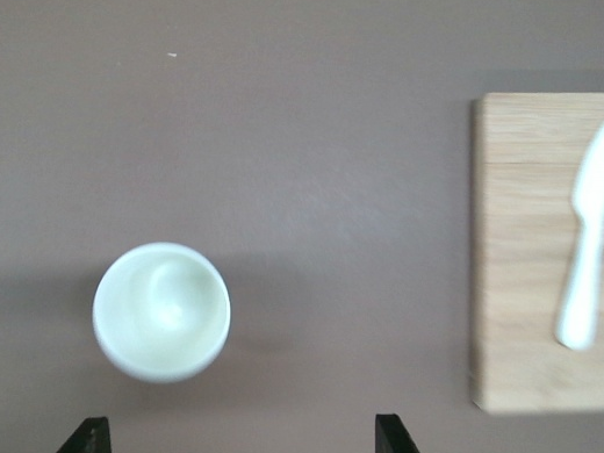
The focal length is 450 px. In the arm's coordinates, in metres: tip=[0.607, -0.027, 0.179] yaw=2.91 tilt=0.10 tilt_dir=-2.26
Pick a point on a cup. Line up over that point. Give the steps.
Cup: at (162, 303)
Where the gripper would land: (246, 333)
Error right in the picture ~ -0.057 m
Error up in the picture ~ 0.026 m
Picture right, in the arm's axes = (cos(yaw), sin(yaw)) = (cos(2.91), sin(2.91)) = (-0.973, 0.230)
Picture up, in the arm's axes = (-sin(yaw), cos(yaw)) = (-0.230, -0.973)
Move = error right * picture right + error up * picture up = -0.057 * (-0.973, 0.230) + 0.026 * (-0.230, -0.973) = (0.049, -0.038) m
New position = tip + move = (0.607, -0.027) + (0.049, -0.038) = (0.656, -0.065) m
Distance to move = sqrt(0.049**2 + (-0.038)**2) = 0.062 m
Lined up before moving (within 0.02 m)? 0.062 >= 0.02, so no
